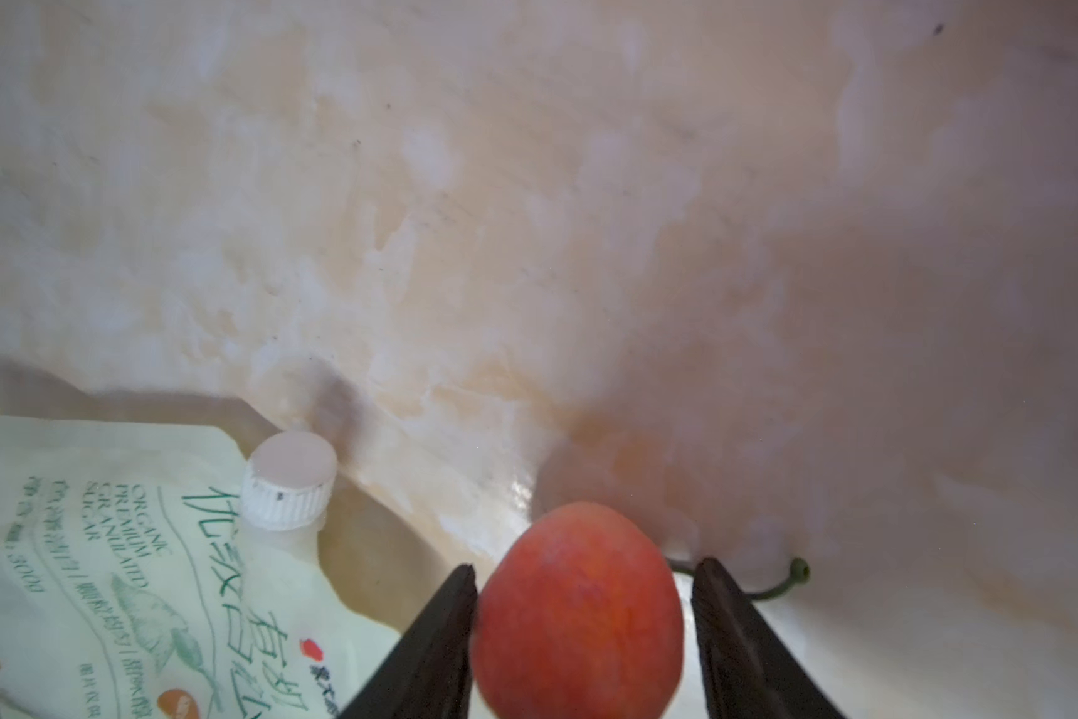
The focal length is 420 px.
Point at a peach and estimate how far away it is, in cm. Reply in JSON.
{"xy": [574, 650], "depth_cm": 6.7}
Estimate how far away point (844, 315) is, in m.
0.086
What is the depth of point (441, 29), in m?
0.101
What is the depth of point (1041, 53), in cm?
7.3
